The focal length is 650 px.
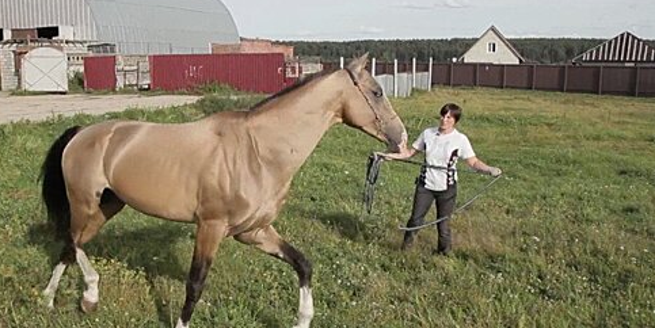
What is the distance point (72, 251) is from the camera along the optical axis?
5358 mm

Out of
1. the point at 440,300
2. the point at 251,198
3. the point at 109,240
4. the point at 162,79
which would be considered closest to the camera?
the point at 251,198

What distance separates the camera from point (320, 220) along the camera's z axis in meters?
8.18

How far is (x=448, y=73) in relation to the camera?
50.6m

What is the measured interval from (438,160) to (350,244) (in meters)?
1.30

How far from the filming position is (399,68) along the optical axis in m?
41.6

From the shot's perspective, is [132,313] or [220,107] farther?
[220,107]

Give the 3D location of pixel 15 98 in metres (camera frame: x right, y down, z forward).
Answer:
(-15.56, -3.28, 31.72)

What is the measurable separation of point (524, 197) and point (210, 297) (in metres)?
6.02

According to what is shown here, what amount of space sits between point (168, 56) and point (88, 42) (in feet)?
31.8

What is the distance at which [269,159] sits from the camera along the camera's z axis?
462 cm

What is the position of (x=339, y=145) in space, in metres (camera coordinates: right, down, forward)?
(0.28, -0.44, 15.56)

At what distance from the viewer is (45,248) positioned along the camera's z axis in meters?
6.56

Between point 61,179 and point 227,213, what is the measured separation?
1939mm

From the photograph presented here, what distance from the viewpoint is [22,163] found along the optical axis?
11755mm

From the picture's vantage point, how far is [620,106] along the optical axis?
30.5 m

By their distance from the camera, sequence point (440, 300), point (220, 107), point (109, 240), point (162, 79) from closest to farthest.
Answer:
point (440, 300) → point (109, 240) → point (220, 107) → point (162, 79)

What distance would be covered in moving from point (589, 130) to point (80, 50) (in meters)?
32.3

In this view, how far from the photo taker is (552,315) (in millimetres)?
5065

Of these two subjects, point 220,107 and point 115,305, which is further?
point 220,107

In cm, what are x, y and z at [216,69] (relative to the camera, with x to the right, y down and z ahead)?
(-606, -513, 3506)

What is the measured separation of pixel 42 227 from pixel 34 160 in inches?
210

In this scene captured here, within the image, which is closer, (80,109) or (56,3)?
(80,109)
